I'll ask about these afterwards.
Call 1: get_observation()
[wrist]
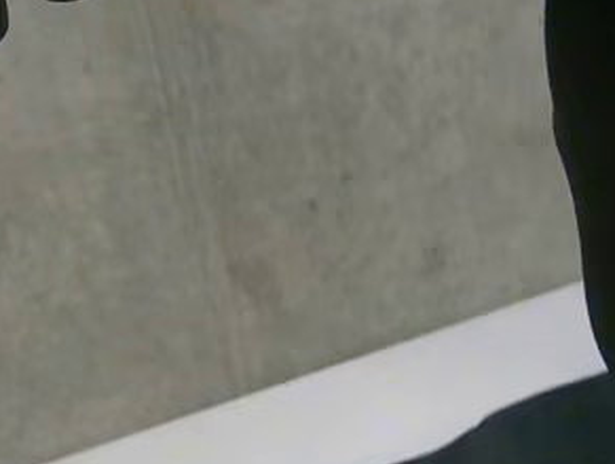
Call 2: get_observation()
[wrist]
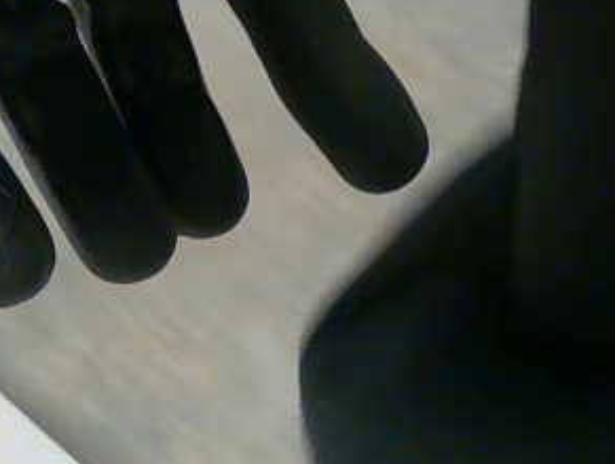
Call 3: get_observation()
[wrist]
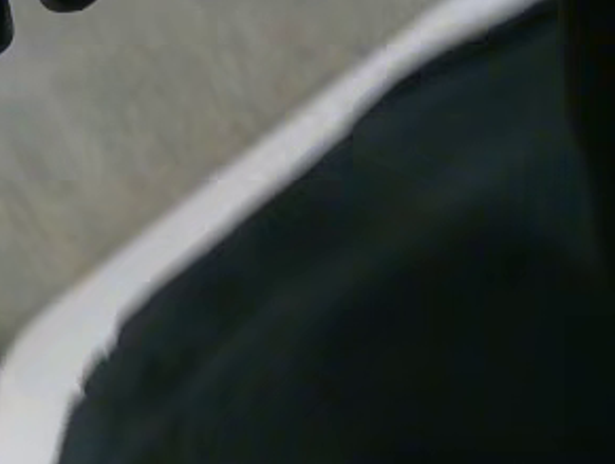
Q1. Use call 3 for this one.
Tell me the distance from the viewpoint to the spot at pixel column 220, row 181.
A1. About 54.8 centimetres.

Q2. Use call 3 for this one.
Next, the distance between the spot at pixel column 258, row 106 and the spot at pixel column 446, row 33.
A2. Roughly 12.6 centimetres in a straight line.

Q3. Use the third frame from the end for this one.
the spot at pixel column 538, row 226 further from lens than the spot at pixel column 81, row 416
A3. yes

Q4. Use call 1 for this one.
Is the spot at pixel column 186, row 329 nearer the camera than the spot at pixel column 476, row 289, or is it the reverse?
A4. That would be the spot at pixel column 186, row 329.

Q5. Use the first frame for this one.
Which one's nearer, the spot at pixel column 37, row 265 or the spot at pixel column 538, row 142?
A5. The spot at pixel column 37, row 265 is nearer the lens.

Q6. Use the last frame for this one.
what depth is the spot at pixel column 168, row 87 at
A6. About 53.3 centimetres from the camera.

